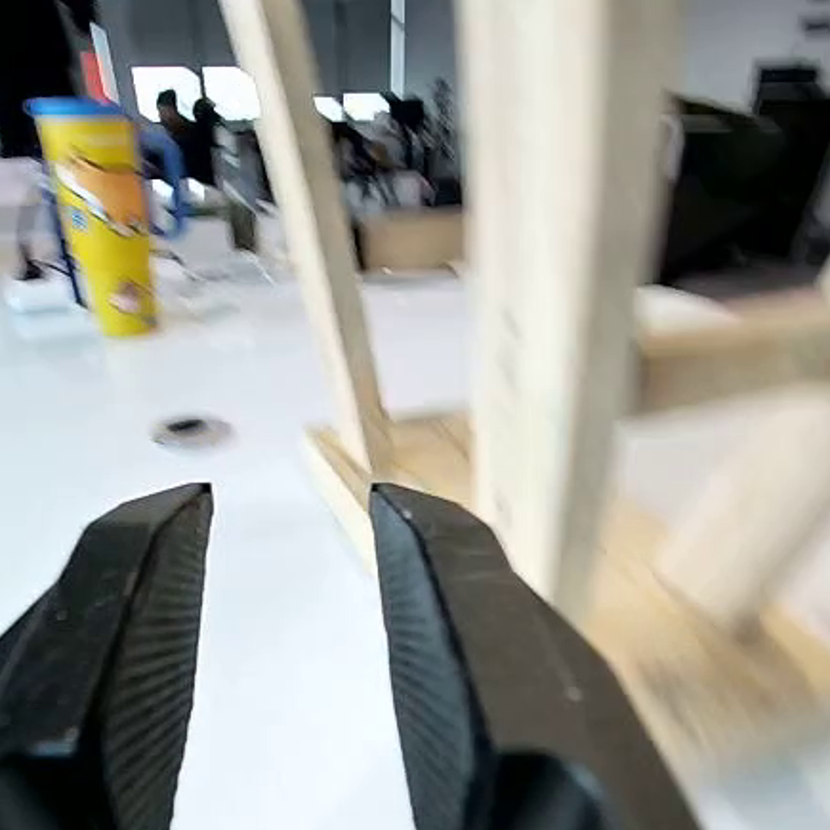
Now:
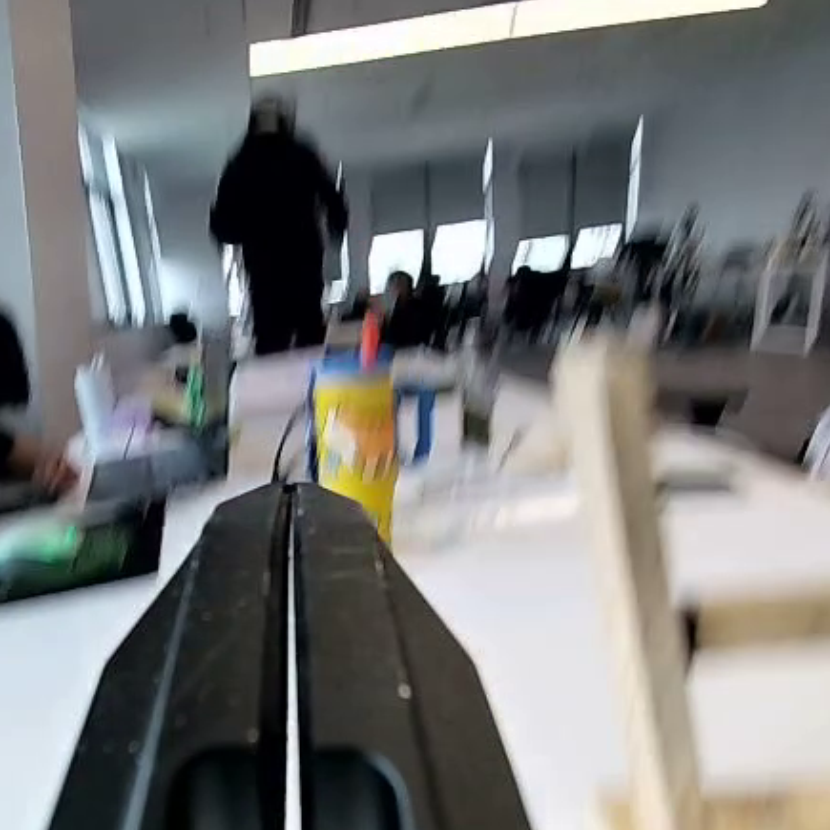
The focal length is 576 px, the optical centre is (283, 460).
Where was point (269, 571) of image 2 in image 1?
on the gripper
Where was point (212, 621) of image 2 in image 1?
on the gripper
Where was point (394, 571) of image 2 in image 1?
on the gripper
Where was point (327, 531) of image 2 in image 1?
on the gripper
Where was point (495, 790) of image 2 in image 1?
on the gripper
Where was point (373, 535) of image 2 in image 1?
on the gripper
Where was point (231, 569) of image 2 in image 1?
on the gripper
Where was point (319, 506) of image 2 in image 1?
on the gripper
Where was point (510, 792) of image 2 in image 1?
on the gripper
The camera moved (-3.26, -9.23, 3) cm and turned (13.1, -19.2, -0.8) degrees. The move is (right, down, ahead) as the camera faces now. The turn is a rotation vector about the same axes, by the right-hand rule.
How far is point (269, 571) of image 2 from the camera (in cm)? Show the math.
Same point in image 1: it moves with the camera, so can't triangulate
Estimated depth ≈ 6.9 cm
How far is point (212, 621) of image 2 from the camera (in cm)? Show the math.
Same point in image 1: it moves with the camera, so can't triangulate
Estimated depth ≈ 6.2 cm
